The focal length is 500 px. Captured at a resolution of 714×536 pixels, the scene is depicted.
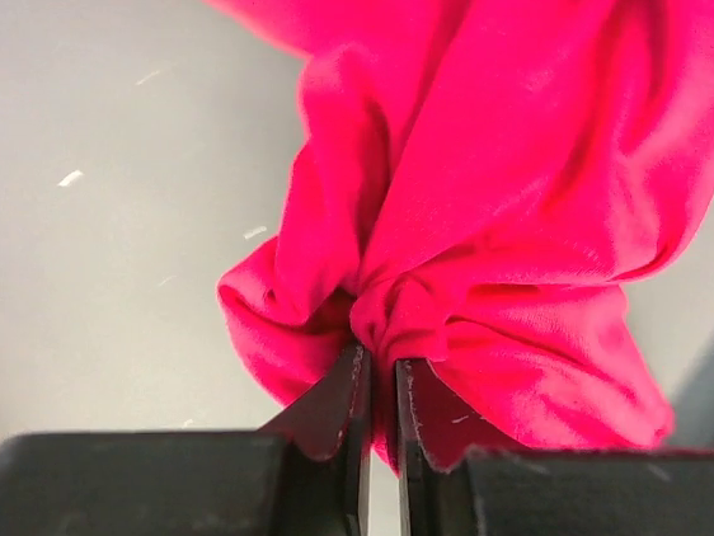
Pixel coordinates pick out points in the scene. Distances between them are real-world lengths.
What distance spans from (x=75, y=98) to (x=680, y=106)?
24.4 centimetres

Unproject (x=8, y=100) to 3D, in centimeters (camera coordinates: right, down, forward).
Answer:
(-17.1, -8.2, 25.2)

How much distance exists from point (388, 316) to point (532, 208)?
5.3 centimetres

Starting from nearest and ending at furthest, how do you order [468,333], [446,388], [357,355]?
[446,388], [357,355], [468,333]

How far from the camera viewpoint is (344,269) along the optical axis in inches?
5.36

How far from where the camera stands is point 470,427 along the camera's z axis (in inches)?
3.08

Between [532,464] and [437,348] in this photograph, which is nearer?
[532,464]

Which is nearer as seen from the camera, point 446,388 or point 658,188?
point 446,388

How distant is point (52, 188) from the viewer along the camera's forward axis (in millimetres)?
266

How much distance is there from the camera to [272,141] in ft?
0.687

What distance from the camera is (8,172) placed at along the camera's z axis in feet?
0.893

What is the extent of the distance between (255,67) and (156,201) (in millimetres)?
86

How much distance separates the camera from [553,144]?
0.449ft

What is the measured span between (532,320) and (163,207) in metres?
0.182

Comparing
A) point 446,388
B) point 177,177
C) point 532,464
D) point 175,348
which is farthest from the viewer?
point 175,348

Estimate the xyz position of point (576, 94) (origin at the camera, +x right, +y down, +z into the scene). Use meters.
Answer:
(0.061, -0.048, 0.135)

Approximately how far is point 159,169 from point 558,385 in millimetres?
195

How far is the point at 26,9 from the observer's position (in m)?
0.226

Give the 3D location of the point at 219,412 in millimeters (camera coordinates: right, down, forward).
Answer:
(-81, 85, 293)

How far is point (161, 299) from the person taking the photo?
270mm

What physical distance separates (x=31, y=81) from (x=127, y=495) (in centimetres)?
27.1

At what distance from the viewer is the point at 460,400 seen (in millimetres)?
91

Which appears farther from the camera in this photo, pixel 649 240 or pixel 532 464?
pixel 649 240
